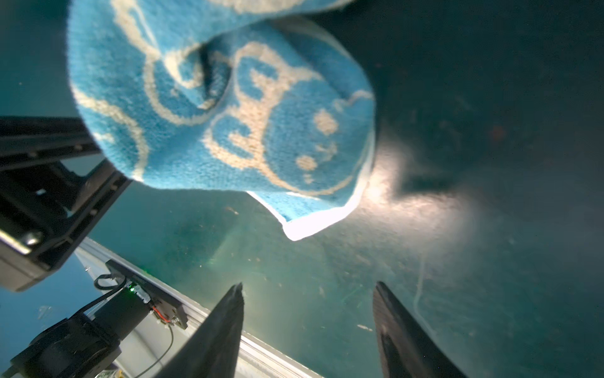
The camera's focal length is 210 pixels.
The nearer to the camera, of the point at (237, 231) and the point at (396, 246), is the point at (396, 246).
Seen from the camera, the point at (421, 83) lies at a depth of 8.8 cm.
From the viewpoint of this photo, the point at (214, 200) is 18.5 cm away.
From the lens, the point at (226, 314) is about 7.6 cm away.
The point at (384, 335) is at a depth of 8.4 cm.
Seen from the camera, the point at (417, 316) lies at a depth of 14.4 cm.
